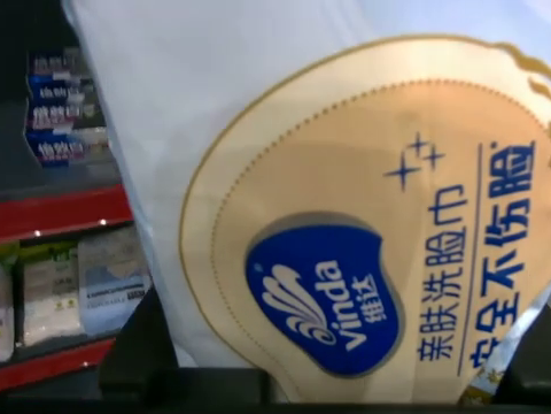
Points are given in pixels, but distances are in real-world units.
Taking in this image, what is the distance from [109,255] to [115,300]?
0.094 m

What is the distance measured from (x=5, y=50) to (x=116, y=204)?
0.934 feet

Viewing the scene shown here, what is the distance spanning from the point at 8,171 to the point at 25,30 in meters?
0.248

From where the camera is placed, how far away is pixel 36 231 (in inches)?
15.02

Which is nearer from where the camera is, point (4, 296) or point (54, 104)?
point (54, 104)

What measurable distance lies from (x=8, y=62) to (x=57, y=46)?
63 mm

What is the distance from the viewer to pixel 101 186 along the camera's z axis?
0.388 m

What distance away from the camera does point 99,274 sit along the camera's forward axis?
71.4 cm

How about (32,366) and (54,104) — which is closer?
(54,104)

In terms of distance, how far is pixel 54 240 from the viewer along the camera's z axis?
0.771m

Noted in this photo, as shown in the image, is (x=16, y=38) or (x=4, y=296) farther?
(x=4, y=296)

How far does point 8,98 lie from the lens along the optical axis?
1.462 feet

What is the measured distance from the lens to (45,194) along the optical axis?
1.231ft

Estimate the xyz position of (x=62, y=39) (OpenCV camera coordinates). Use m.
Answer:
(-0.289, -0.228, 0.519)

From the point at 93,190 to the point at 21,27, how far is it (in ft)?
0.984

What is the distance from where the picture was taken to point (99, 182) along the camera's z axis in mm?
390

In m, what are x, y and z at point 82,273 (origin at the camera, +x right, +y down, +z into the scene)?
(-0.361, 0.124, 0.713)

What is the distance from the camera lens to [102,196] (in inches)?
15.21

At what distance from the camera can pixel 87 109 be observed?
1.281 feet

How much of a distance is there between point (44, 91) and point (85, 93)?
40 mm

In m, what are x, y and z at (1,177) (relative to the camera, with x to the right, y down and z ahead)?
(-0.270, -0.029, 0.380)
